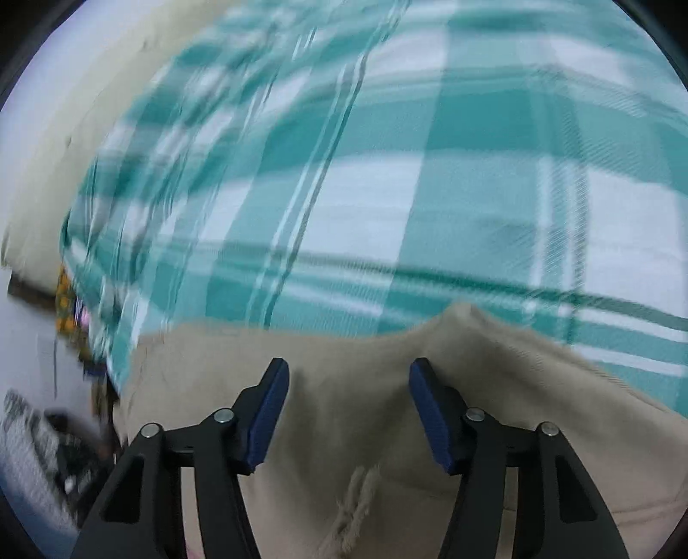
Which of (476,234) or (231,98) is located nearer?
(476,234)

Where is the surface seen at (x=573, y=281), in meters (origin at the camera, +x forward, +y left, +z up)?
(0.083, -0.096, 0.006)

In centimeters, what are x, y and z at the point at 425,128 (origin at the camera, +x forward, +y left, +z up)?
(14.2, -5.0, 10.8)

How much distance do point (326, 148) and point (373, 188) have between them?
0.067 m

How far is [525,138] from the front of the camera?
105mm

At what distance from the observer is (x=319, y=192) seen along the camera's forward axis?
0.178m

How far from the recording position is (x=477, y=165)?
12.0cm

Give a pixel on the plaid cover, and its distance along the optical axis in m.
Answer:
(387, 172), 0.151 m

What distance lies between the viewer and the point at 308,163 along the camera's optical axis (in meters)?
0.192

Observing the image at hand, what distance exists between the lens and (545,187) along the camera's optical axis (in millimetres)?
97

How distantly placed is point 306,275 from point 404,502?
138 millimetres

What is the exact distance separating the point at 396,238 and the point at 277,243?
0.093 metres

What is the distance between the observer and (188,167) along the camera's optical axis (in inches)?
13.62

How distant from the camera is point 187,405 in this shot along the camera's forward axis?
0.152m

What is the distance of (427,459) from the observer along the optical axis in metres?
0.089

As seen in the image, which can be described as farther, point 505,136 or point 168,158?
point 168,158

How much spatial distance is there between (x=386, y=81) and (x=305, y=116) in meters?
0.086

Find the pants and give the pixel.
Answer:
[387,413]

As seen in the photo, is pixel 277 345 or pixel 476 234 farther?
pixel 277 345
